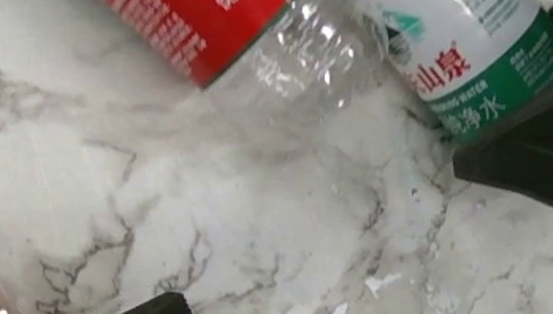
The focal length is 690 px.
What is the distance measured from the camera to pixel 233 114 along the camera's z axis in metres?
0.274

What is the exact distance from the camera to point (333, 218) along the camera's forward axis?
0.933ft

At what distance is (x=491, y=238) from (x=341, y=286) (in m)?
0.084

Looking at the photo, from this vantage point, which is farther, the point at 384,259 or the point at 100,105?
the point at 384,259

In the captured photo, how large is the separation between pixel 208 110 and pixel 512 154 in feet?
0.377

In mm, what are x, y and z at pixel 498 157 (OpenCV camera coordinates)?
(82, 0, 247)

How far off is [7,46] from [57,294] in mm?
82

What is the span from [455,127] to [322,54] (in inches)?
2.99

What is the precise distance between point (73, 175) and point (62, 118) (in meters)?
0.019

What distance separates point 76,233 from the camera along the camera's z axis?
0.247 meters

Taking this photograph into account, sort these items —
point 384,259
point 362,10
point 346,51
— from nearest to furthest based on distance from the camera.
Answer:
point 346,51 < point 362,10 < point 384,259

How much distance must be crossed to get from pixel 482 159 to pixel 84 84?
0.143 metres

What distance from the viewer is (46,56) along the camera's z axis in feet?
0.829

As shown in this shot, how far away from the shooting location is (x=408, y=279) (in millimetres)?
293

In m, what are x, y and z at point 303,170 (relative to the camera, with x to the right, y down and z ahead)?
(0.012, 0.006, 0.282)

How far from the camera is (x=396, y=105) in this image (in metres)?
0.304

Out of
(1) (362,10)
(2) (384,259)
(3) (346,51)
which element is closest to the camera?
(3) (346,51)

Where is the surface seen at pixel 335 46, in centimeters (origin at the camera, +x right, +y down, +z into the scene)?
(2.0, -3.7, 23.5)

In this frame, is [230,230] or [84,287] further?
[230,230]

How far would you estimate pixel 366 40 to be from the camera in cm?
24.4

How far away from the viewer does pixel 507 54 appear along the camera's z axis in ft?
0.850

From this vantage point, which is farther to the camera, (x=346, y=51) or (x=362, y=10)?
(x=362, y=10)

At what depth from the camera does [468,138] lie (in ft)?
0.906
